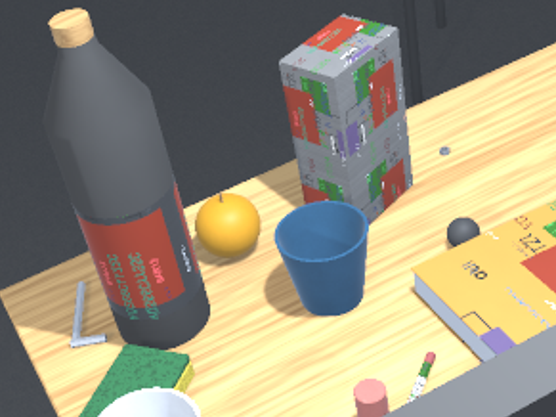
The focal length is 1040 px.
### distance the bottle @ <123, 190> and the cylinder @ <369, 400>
0.253 m

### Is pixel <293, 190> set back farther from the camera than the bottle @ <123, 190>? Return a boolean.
true

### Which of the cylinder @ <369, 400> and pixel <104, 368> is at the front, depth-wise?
the cylinder @ <369, 400>

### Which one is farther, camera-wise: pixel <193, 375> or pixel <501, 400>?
pixel <193, 375>

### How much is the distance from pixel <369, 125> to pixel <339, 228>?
0.102 m

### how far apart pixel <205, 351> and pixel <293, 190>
0.235 m

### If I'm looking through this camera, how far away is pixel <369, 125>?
0.969 m

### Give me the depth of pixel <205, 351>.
0.923 m

